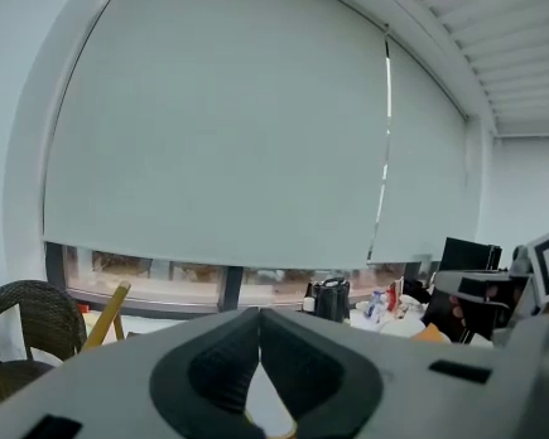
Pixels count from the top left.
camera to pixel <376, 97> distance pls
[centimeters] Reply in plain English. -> The depth of pixel <376, 97> is 102.7cm.
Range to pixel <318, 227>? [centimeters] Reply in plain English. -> The camera sees pixel <318, 227> at a depth of 96.7cm.
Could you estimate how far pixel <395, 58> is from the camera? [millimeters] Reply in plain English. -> In this image, the depth of pixel <395, 58> is roughly 1089mm.
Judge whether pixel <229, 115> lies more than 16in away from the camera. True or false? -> True.
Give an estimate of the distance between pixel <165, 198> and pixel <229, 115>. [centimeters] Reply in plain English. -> As the crow flies, pixel <165, 198> to pixel <229, 115> is 43.1cm.
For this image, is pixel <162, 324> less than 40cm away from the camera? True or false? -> False.
